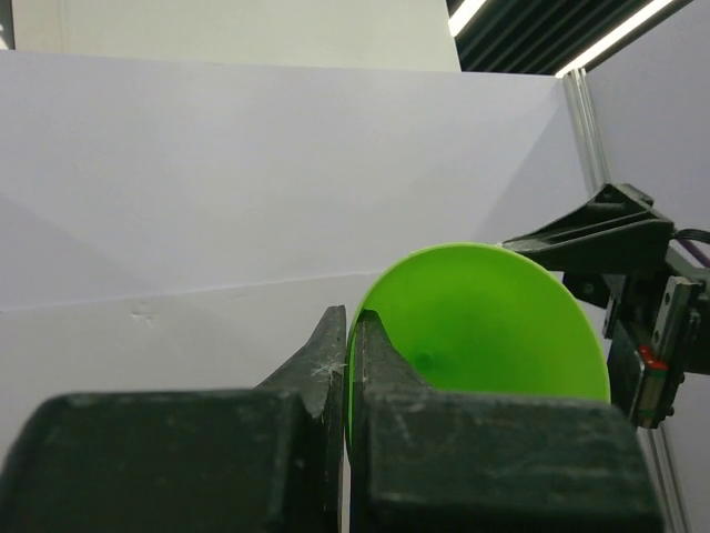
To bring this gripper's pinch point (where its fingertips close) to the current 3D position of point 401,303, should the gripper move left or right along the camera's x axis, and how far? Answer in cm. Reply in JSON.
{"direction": "right", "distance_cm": 1.8}

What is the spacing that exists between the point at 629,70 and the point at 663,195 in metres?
0.241

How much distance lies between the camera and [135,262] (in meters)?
0.581

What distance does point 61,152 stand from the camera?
575 mm

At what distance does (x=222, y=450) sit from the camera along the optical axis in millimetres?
31

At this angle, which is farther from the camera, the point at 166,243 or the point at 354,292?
the point at 354,292

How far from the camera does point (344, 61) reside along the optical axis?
82.5 centimetres

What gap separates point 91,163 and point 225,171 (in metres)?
0.176

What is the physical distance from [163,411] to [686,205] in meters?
0.894

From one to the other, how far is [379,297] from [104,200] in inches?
22.28

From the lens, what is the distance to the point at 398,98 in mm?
753

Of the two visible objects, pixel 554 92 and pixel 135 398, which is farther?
pixel 554 92

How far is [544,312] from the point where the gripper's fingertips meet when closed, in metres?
0.064

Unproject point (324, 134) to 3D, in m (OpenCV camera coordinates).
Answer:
(-0.049, -0.215, 0.700)

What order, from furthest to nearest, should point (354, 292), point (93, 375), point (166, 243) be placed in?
point (354, 292) → point (166, 243) → point (93, 375)

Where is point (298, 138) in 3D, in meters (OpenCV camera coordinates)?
(-0.089, -0.206, 0.685)

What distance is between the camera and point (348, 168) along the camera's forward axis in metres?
0.703

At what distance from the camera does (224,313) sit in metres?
0.605

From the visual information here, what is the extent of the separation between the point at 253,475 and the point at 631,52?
991 millimetres

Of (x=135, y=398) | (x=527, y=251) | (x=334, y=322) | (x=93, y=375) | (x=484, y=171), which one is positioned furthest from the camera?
(x=484, y=171)

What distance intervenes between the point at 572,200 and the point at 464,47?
93.82 inches

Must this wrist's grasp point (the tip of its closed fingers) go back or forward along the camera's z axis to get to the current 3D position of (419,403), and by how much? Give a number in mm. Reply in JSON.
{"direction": "back", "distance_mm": 116}

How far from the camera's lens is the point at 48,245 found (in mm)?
550

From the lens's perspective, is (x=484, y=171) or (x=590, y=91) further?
(x=590, y=91)

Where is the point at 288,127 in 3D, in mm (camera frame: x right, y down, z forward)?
(-104, -223, 683)

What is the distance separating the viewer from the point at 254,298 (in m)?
0.623

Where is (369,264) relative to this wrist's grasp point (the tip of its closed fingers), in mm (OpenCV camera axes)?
(26, -23, 538)
